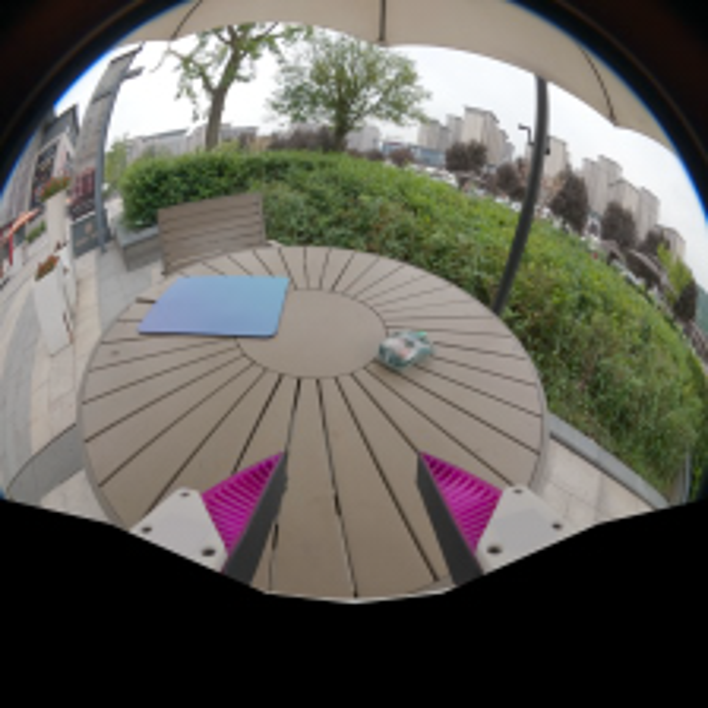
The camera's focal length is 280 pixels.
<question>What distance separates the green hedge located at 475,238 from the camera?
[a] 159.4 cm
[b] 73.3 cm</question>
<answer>a</answer>
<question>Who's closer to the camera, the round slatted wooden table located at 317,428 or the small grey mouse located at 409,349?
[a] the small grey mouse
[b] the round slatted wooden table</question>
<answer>b</answer>
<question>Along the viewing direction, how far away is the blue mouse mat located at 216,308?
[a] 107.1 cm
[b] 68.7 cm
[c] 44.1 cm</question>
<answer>c</answer>
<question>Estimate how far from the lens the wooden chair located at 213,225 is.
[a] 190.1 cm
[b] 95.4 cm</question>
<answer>b</answer>
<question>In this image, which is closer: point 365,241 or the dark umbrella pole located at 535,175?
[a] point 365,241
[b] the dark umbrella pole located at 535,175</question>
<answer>b</answer>
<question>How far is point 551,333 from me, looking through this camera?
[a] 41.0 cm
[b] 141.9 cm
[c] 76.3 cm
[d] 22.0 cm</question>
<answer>b</answer>
